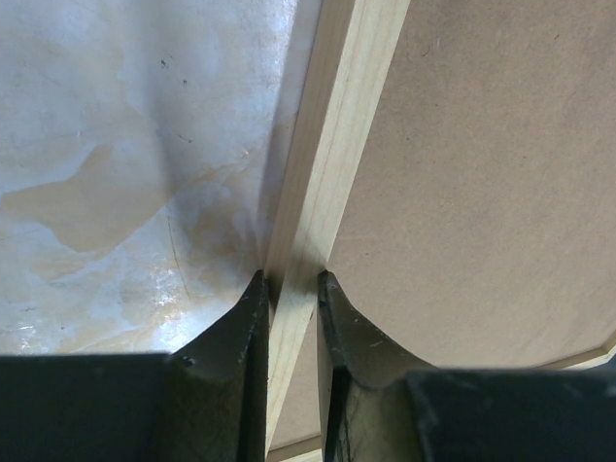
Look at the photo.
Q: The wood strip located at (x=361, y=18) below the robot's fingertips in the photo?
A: No
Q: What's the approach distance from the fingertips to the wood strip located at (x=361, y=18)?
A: 2.2 centimetres
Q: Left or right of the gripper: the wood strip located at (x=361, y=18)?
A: Right
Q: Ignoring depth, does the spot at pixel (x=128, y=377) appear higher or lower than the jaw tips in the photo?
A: Lower
